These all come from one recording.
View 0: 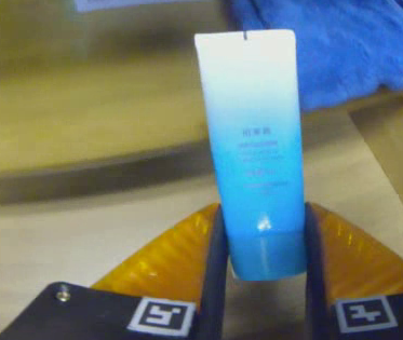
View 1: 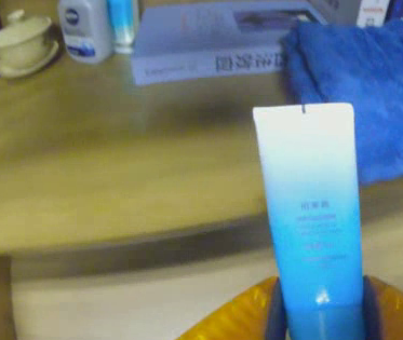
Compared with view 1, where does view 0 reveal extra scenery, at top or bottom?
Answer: bottom
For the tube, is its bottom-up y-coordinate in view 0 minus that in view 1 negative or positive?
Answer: positive
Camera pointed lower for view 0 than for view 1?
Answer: yes
